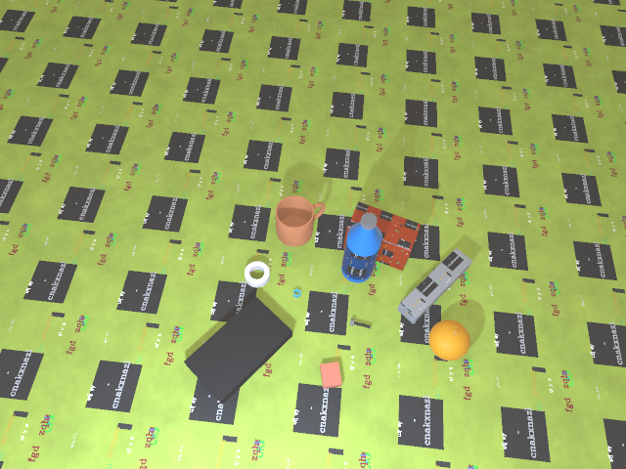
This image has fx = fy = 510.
Along the camera's viewing axis, the box at (x=239, y=349) is 1001 mm out.
Between the block at (x=331, y=375) and the mug at (x=294, y=217), the one closer to the camera is the block.
Between the point at (x=429, y=345) and the point at (x=424, y=91), the one lying at greater depth is the point at (x=424, y=91).
The point at (x=46, y=143) is at a depth of 1278 mm.
Along the camera's viewing axis, the point at (x=258, y=212) is 1198 mm out.
The depth at the point at (x=440, y=138) is 1330 mm.
In this image, the depth of the point at (x=193, y=354) is roughly 993 mm.
Taking depth into account, the point at (x=440, y=138) and the box at (x=239, y=349) are 754 mm apart.
